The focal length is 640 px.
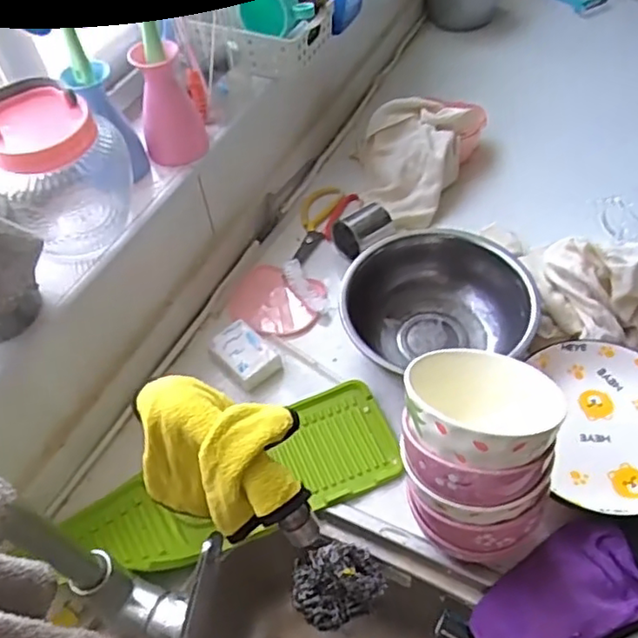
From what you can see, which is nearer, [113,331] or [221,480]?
[221,480]

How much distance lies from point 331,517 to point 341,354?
0.643 ft

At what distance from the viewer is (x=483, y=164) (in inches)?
35.86

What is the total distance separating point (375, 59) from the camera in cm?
103.5

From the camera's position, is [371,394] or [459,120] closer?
[371,394]

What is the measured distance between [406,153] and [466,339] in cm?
28.1

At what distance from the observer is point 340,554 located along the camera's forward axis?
1.910 ft

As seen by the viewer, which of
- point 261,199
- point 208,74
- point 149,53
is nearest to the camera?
point 149,53

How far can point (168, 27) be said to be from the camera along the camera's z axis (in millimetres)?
686

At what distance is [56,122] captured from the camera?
56.0cm

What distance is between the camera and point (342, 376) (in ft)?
2.352

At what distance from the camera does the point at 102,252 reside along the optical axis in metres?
0.635

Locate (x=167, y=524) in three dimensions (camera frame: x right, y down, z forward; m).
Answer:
(-0.142, 0.193, 0.598)

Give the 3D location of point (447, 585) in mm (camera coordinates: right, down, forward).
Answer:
(115, 239, 571)

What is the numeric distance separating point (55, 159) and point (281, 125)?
0.336 m

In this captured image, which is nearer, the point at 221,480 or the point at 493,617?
the point at 221,480

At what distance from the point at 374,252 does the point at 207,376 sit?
0.771ft

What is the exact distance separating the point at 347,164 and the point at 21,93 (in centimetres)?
47.8

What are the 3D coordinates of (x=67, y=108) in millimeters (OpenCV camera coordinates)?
(-223, -187, 565)

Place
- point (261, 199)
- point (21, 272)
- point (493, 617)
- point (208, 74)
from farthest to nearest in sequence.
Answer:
1. point (261, 199)
2. point (208, 74)
3. point (493, 617)
4. point (21, 272)

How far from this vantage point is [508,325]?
2.239 feet

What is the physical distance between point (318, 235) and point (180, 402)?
47.8cm

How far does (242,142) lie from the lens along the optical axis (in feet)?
2.552
